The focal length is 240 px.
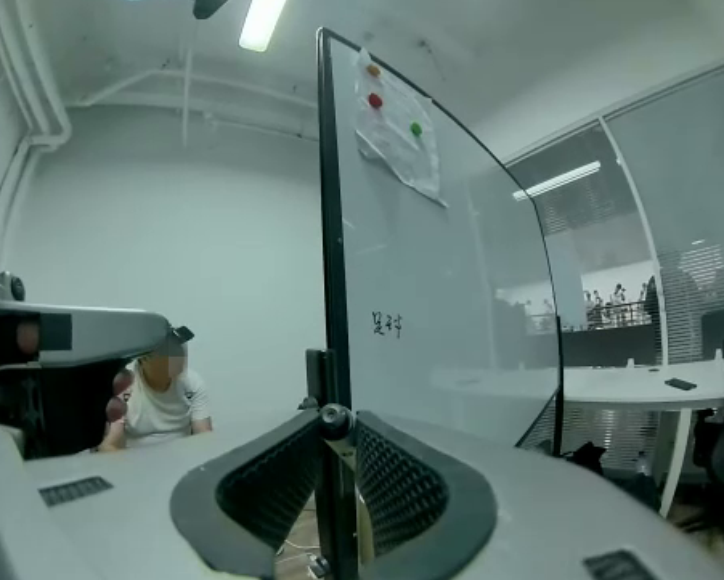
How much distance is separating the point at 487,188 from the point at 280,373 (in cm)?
201.4

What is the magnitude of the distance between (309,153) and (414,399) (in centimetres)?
293.7

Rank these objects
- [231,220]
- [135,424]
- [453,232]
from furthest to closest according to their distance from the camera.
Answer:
[231,220] > [135,424] > [453,232]

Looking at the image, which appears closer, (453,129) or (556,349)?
(453,129)

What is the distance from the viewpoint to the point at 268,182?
7.304 feet

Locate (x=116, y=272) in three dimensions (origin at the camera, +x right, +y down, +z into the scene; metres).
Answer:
(-1.884, -0.153, 1.343)

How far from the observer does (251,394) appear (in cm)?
180.7

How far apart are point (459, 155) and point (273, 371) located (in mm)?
2028

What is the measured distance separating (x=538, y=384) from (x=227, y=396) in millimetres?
2028

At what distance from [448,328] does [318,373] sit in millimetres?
209

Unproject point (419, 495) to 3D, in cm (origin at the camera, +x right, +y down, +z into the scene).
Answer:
(2.0, 6.4, 6.2)

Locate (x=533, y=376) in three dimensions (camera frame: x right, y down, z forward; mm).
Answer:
(484, 237, 589)

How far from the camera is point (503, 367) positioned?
0.449 m

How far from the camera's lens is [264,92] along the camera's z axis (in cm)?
184.8

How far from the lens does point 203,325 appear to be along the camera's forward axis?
5.543ft

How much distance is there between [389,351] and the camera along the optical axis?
252 mm

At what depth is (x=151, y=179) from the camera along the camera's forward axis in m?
1.571

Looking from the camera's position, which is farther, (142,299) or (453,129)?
(142,299)

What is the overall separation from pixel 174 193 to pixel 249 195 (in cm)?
69.2

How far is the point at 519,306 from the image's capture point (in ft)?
1.859

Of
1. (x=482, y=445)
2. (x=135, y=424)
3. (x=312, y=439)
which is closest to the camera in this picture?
(x=482, y=445)

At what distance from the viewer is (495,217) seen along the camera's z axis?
555 millimetres
